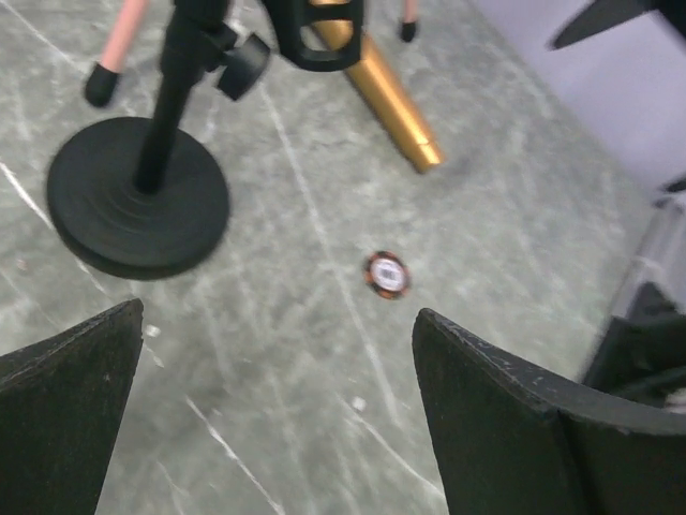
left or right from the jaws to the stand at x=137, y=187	left
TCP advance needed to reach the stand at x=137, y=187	0.133 metres
